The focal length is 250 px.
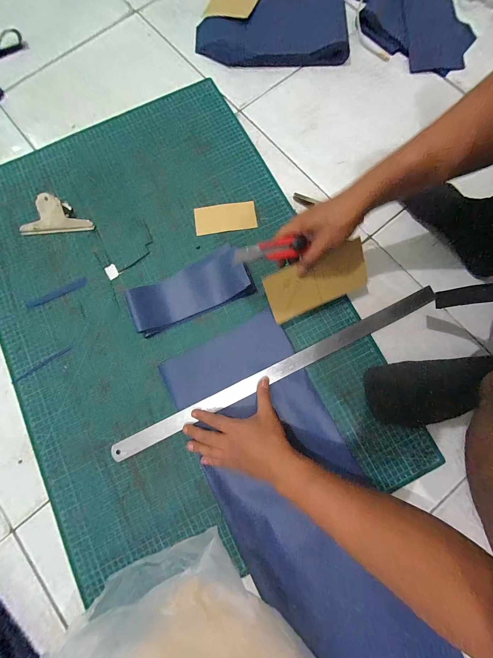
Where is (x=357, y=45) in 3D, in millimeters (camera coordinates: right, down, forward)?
(254, -647, 565)

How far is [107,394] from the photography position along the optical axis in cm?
43.2

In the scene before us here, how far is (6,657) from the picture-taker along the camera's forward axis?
1.143 feet

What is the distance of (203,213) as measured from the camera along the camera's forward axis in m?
0.495

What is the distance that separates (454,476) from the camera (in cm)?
39.2

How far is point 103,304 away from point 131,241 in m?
0.134

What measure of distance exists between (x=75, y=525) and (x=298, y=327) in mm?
483

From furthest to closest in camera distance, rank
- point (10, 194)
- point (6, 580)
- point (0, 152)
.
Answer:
point (0, 152), point (10, 194), point (6, 580)

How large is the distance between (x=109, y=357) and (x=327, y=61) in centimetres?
78.2

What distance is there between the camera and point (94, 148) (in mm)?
519

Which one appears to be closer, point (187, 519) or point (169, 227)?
point (187, 519)

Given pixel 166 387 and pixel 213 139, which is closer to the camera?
pixel 166 387

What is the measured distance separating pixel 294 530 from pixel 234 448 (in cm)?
16.7

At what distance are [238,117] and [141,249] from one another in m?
0.362

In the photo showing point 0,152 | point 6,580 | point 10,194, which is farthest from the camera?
point 0,152

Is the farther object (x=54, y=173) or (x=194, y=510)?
(x=54, y=173)

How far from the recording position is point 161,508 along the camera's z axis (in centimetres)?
39.9

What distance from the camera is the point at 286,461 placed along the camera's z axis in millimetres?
321

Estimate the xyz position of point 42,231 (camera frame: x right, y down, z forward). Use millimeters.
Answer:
(-398, -189, 484)

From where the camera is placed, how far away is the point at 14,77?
55.8 cm

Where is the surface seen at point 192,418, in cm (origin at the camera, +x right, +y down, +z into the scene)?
(-9.1, 15.1, 41.9)

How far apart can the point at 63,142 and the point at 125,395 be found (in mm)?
551

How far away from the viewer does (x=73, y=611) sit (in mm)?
369
